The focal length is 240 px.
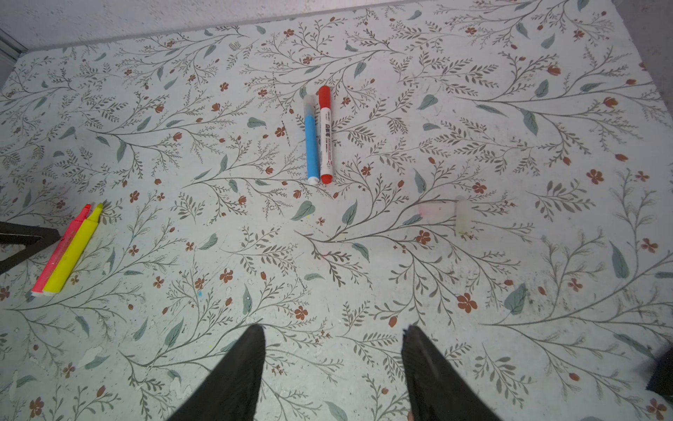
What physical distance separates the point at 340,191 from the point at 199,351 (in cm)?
24.1

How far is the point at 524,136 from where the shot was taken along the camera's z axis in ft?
0.977

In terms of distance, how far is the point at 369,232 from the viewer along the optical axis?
286 millimetres

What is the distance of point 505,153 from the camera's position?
29.4 centimetres

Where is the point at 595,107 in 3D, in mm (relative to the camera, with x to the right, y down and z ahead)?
(331, -115, 297)

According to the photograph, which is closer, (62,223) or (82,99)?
(62,223)

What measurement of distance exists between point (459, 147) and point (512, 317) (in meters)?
0.190

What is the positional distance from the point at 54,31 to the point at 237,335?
0.736 meters

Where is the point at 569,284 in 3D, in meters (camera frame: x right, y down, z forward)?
(0.241, 0.077, 0.241)

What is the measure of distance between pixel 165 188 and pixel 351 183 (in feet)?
0.896

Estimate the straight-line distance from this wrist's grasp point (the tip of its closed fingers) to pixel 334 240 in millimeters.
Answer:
194

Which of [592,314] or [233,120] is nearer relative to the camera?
[592,314]

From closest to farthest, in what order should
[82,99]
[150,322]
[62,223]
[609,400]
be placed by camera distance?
[609,400]
[150,322]
[62,223]
[82,99]

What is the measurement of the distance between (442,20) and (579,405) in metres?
0.479

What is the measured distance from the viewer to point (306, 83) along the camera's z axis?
0.375 m

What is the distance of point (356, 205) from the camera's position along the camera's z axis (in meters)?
0.299

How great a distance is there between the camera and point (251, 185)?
0.329m

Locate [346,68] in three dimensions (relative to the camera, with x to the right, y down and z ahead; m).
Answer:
(0.020, -0.201, 0.373)

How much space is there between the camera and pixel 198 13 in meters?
0.470

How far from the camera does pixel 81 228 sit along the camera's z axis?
1.078 ft

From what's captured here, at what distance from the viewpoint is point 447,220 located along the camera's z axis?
0.277 metres

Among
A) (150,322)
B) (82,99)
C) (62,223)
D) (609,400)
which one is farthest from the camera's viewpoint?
(82,99)

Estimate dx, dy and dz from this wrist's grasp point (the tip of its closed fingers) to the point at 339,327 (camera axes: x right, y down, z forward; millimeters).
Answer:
(7, 76, 163)

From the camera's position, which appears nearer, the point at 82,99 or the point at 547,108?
the point at 547,108

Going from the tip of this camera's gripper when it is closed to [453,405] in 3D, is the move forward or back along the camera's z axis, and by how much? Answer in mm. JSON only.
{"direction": "back", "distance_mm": 36}

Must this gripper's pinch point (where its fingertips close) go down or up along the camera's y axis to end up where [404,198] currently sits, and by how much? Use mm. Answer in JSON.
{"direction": "up", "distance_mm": 57}

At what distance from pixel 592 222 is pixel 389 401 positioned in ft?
0.924
